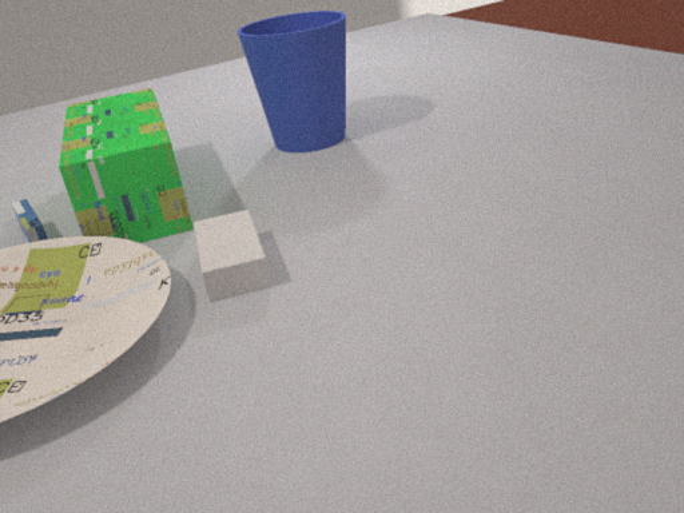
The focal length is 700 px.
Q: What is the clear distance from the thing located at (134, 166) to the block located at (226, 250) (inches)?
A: approximately 1.2 inches
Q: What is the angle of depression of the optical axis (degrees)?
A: approximately 28 deg
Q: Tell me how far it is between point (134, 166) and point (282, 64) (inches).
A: approximately 6.1 inches
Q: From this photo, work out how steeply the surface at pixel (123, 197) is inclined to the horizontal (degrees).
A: approximately 90 deg
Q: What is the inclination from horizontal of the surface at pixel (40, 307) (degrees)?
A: approximately 0 deg
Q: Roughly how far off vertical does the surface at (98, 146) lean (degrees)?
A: approximately 90 deg
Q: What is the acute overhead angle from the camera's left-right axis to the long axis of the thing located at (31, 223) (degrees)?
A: approximately 58 deg
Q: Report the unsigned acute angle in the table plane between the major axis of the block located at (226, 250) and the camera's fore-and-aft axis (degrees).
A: approximately 11 deg
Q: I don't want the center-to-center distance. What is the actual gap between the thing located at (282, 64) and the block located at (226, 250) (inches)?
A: approximately 5.7 inches
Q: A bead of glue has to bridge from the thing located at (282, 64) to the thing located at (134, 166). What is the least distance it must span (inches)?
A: approximately 3.1 inches
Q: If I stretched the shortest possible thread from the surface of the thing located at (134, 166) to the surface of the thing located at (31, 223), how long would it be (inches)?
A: approximately 0.9 inches
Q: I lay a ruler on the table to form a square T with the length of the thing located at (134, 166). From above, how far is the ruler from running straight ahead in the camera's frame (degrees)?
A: approximately 72 deg
